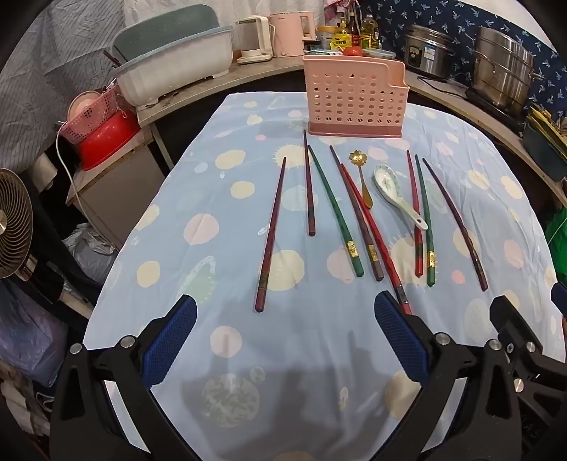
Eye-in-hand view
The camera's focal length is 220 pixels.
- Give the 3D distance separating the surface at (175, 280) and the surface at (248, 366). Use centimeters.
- About 12.2 cm
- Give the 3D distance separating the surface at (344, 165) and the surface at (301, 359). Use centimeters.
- About 26.8 cm
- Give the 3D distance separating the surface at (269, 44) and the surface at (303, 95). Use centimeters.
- About 44.4 cm
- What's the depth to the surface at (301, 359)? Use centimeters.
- About 16.3 cm
